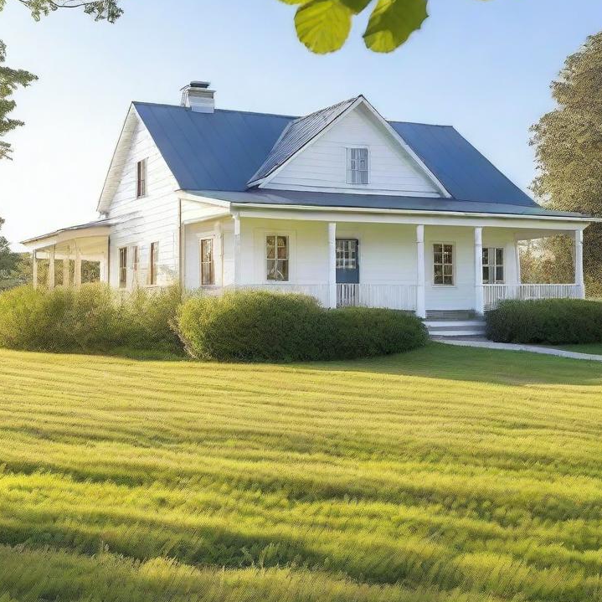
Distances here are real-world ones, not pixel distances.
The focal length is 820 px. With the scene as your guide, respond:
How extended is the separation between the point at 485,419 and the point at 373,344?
29.8 ft

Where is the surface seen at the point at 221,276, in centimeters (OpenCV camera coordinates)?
(-233, -71, 2391)

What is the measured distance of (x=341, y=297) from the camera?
2366 centimetres

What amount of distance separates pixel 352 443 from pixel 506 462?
1652mm

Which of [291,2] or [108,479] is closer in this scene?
[291,2]

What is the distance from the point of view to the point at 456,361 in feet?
59.8

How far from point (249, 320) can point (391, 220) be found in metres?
6.53

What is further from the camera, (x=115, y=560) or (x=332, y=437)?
(x=332, y=437)

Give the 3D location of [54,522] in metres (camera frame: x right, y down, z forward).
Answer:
(-1.73, 1.56, 5.72)

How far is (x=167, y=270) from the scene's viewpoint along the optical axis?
84.0 ft

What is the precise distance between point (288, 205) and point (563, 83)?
79.6 ft

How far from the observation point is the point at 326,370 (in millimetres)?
16637

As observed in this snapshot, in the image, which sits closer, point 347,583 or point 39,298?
point 347,583

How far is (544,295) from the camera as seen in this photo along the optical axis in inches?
1042

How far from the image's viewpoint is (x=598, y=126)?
37654 mm

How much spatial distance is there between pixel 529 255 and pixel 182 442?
133 ft

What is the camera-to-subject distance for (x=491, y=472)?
7968mm

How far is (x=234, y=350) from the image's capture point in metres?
18.7

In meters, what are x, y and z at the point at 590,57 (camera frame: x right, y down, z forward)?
(13.50, -11.39, 39.01)

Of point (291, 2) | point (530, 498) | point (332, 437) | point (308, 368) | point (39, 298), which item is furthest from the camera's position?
point (39, 298)

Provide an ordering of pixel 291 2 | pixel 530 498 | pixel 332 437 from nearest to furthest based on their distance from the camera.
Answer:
1. pixel 291 2
2. pixel 530 498
3. pixel 332 437

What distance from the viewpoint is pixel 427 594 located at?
4.48 meters

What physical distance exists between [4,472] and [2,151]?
756cm
